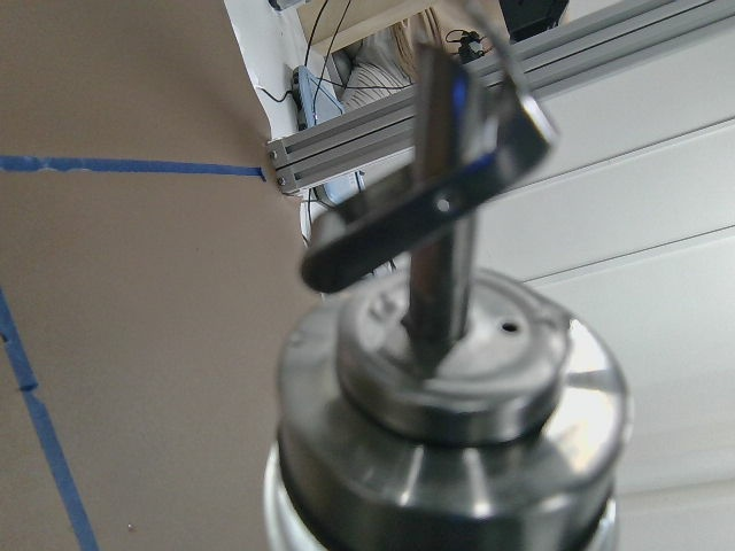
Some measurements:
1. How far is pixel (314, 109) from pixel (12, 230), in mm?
818
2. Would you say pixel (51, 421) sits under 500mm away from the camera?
yes
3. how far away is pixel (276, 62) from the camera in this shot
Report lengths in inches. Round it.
40
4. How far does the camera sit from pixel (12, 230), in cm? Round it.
30
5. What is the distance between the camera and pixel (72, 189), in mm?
353
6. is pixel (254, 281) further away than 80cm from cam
no
